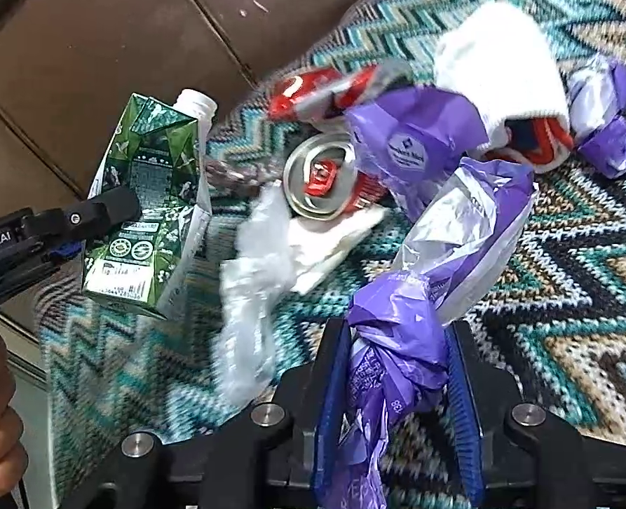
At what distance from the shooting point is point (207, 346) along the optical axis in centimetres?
25.0

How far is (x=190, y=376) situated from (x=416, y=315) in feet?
0.60

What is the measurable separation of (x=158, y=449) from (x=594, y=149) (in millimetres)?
198

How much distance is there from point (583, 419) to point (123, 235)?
0.23m

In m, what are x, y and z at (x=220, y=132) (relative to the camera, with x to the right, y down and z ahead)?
(-0.093, -0.115, 0.404)

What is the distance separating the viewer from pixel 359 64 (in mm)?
351

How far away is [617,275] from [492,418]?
11.1 cm

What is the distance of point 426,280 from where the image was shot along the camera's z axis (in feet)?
0.35

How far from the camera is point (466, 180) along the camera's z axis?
119mm

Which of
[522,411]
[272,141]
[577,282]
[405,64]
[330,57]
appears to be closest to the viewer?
[522,411]

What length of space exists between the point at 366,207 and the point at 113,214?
137 millimetres

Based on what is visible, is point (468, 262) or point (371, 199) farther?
point (371, 199)

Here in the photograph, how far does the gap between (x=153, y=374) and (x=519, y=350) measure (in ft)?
0.73

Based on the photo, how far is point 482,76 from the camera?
18.1 cm

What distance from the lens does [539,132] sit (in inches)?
6.59

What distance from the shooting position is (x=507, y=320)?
16.1 centimetres

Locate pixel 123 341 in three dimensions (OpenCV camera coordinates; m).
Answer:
(-0.150, 0.069, 0.311)

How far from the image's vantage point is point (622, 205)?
6.04 inches

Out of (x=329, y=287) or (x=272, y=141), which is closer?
(x=329, y=287)

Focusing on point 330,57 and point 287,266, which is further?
point 330,57

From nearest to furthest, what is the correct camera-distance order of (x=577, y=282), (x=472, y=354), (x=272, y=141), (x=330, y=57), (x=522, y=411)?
(x=522, y=411), (x=472, y=354), (x=577, y=282), (x=272, y=141), (x=330, y=57)

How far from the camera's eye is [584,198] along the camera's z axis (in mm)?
167

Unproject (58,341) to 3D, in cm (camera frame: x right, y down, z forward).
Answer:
(-26.0, 8.9, 37.6)
